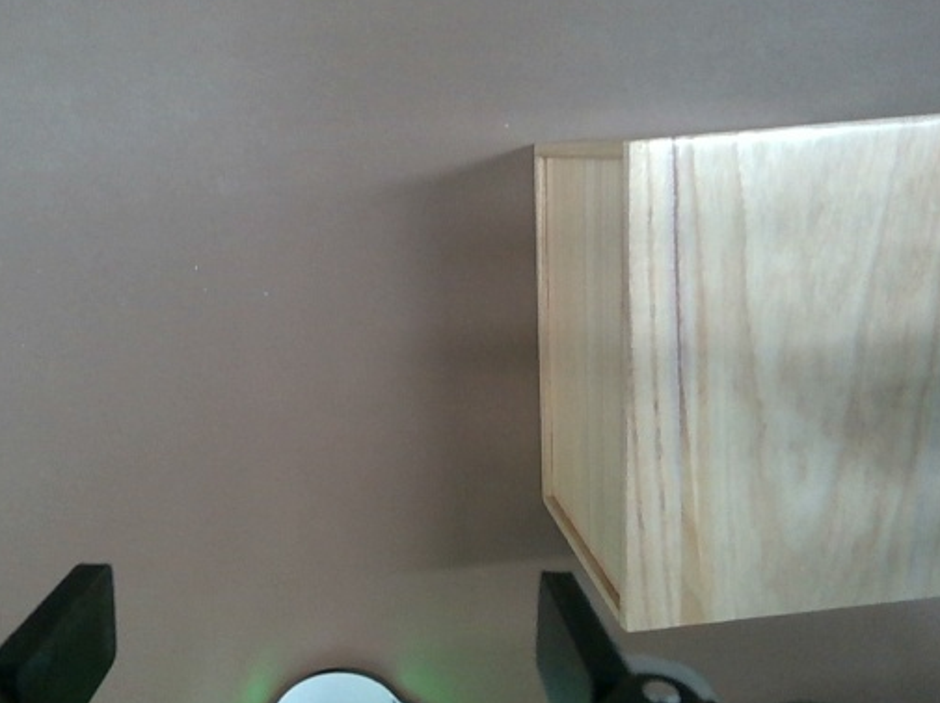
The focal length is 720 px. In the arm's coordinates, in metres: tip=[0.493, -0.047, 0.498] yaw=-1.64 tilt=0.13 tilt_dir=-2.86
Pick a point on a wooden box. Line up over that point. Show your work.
Wooden box: pixel (752, 287)
Where the gripper would land: (336, 294)
Gap right in the picture ≈ 0.267 m
Gap up in the picture ≈ 0.029 m
Picture right, in the arm's axes = (cos(yaw), sin(yaw)) = (cos(-1.64), sin(-1.64)) = (-0.069, -0.998)
Picture up, in the arm's axes = (-sin(yaw), cos(yaw)) = (0.998, -0.069)
Move = gap right · picture right + gap up · picture up = 0.267 · (-0.069, -0.998) + 0.029 · (0.998, -0.069) = (0.011, -0.268) m
Target = tip + move = (0.493, -0.047) + (0.011, -0.268) = (0.504, -0.315) m
Distance to move = √(0.011² + (-0.268)²) = 0.268 m
Lined up before the move (within 0.02 m)? 0.268 ≥ 0.02, so no
